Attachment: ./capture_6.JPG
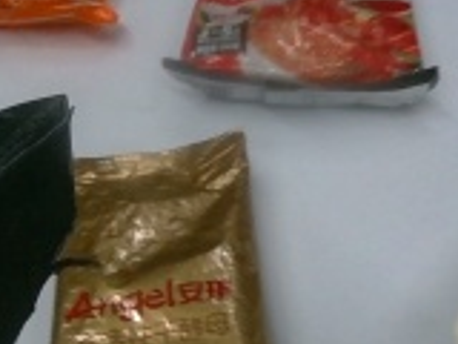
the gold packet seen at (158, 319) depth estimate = 0.249 m
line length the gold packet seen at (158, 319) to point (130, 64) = 0.193 m
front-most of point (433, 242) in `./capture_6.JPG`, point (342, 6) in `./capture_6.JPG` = point (433, 242) in `./capture_6.JPG`
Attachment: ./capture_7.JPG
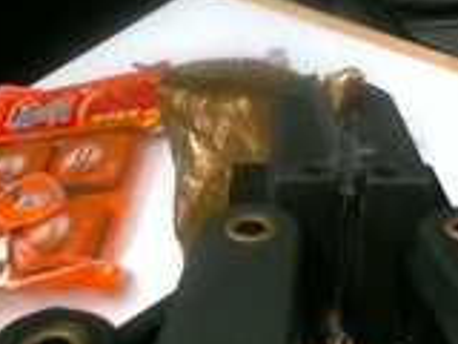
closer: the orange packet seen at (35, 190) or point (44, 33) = the orange packet seen at (35, 190)
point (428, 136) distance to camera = 0.474 m
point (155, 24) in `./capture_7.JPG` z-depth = 0.696 m
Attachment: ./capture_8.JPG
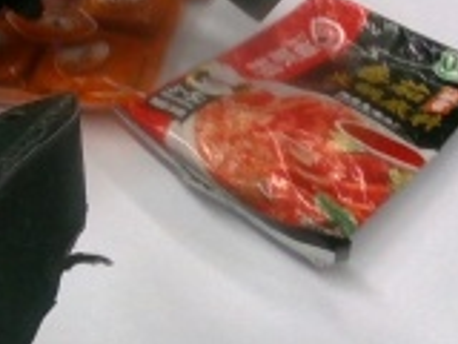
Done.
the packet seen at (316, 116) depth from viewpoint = 0.331 m
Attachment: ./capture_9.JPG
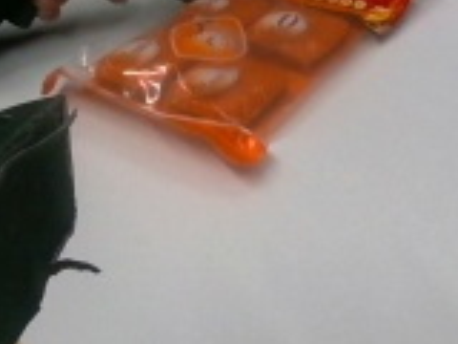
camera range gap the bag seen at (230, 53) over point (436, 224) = 0.114 m
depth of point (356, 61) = 0.422 m
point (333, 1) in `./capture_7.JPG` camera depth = 1.741 m
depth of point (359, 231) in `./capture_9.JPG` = 0.314 m
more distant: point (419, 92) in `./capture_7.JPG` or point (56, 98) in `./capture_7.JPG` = point (56, 98) in `./capture_7.JPG`
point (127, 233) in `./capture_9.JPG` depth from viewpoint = 0.331 m
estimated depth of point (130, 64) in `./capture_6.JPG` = 0.392 m
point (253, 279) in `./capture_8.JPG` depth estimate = 0.302 m
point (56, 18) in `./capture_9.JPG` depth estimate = 0.478 m
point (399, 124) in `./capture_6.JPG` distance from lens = 0.353 m
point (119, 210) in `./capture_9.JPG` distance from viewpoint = 0.344 m
